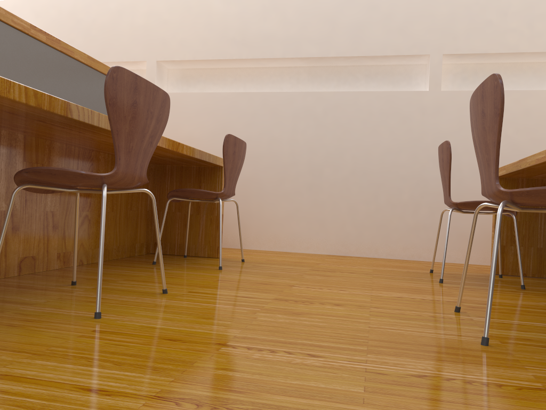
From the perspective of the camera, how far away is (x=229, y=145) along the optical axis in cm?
242

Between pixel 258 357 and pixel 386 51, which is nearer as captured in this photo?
pixel 258 357

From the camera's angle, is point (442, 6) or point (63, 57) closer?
point (63, 57)

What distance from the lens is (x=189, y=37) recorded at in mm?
3763

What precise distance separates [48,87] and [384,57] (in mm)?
2356

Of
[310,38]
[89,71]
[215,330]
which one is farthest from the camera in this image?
[310,38]

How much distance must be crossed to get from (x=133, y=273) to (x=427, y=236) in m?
2.12

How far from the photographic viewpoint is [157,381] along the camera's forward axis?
2.70ft

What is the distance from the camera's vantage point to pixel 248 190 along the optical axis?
363 centimetres

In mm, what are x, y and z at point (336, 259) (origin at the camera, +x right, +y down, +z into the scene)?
(425, 364, 3178)

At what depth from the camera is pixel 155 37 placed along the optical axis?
3825mm

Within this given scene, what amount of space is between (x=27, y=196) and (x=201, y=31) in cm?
231

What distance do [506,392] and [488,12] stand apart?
315 centimetres

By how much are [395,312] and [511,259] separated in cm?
151

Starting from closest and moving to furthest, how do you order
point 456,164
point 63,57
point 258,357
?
point 258,357
point 63,57
point 456,164

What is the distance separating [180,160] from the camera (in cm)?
264

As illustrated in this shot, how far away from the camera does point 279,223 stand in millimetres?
3573

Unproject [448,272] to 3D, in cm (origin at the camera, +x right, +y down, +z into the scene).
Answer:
(100, 39, 271)

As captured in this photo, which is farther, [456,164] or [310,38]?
[310,38]

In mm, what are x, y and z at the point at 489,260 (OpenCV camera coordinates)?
(1487, 383, 3252)

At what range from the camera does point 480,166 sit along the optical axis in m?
1.43

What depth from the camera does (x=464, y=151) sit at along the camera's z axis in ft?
10.8

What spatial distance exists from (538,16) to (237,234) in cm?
261
